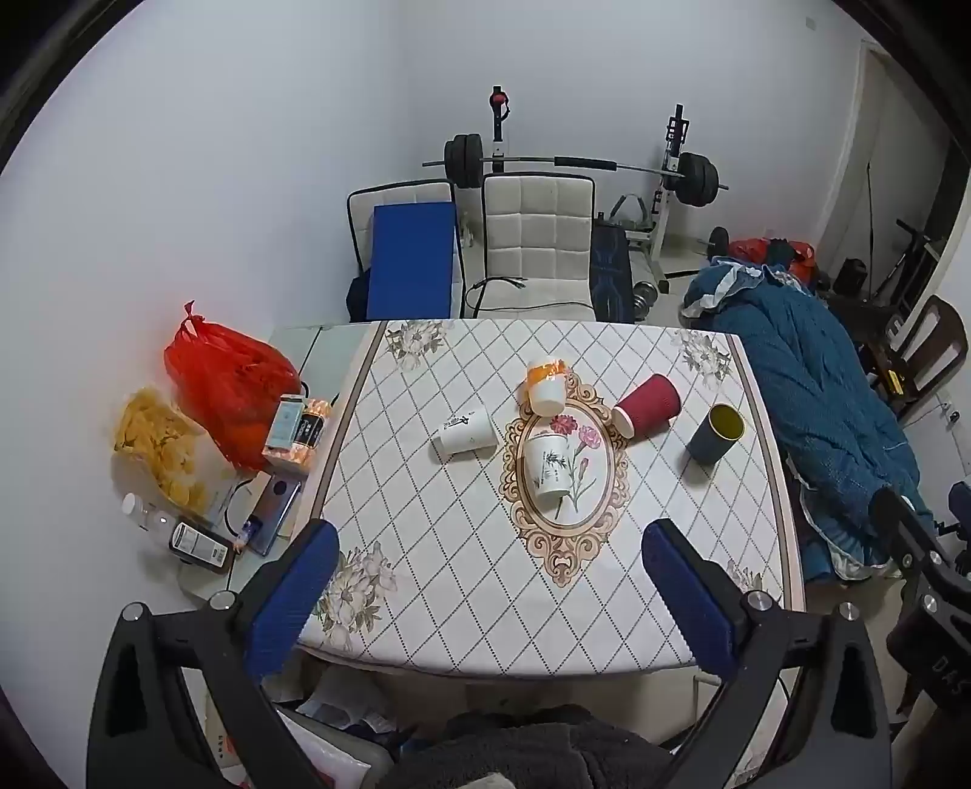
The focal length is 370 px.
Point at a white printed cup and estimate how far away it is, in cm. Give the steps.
Location: (544, 453)
Opposite edges: (544, 434), (549, 494)
Size in pixels = √((549 − 544)² + (494 − 434)²) = 60 px
Actual size ≈ 9.6 cm
Distance from the camera = focal length × actual size ÷ size in pixels = 370 × 9.6 ÷ 60 = 59.2 cm
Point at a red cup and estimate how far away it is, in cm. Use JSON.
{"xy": [652, 403], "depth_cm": 60.9}
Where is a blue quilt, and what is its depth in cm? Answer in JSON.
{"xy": [804, 360], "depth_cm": 122.1}
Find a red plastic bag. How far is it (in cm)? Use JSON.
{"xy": [230, 379], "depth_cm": 58.4}
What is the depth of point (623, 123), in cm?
163.6
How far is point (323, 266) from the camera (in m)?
1.121
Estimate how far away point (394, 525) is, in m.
0.588
